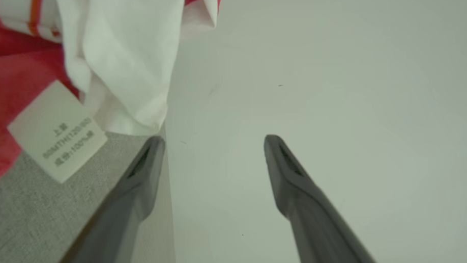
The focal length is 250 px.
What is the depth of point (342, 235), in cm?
5.9
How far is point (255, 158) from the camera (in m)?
0.69
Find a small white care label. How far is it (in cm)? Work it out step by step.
Location: (55, 131)
Edge pixels: (30, 103), (86, 161)
Apparent span = sqrt((86 - 30)^2 + (161 - 103)^2) = 81 px
Physical span: about 2.8 cm
Depth = focal length * physical span / apparent span = 250 * 2.8 / 81 = 8.6 cm
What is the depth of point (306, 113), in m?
0.59
